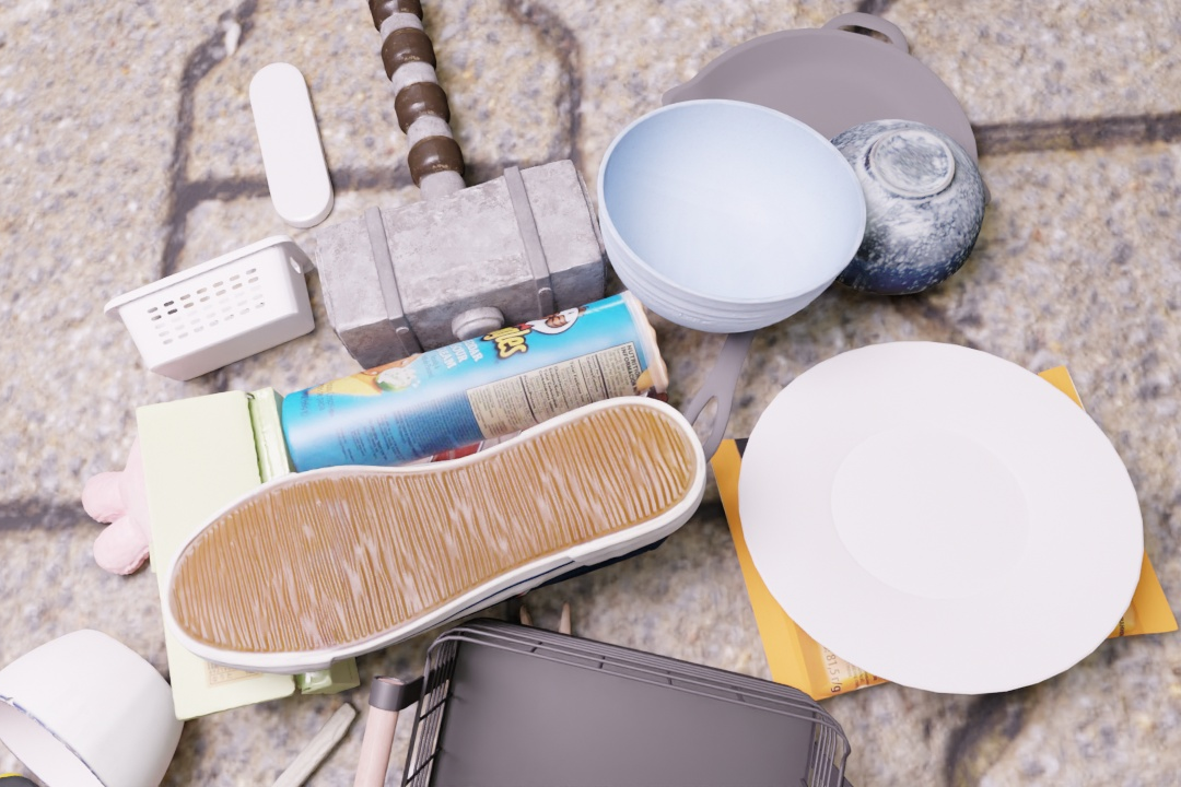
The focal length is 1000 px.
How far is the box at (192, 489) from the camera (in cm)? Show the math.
Edges: (211, 394), (267, 701)
Real size ≈ 18.6 cm
Size in pixels = sqrt((267 - 211)^2 + (701 - 394)^2) = 312 px
Depth = focal length * real size / size in pixels = 1000 * 18.6 / 312 = 59.6 cm
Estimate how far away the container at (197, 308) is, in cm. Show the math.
Edges: (131, 339), (312, 269)
Real size ≈ 12.9 cm
Size in pixels = sqrt((312 - 131)^2 + (339 - 269)^2) = 194 px
Depth = focal length * real size / size in pixels = 1000 * 12.9 / 194 = 66.5 cm
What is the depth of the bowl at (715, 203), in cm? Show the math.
Edges: (598, 213), (867, 213)
Real size ≈ 15.7 cm
Size in pixels = 867 - 598 = 269 px
Depth = focal length * real size / size in pixels = 1000 * 15.7 / 269 = 58.4 cm
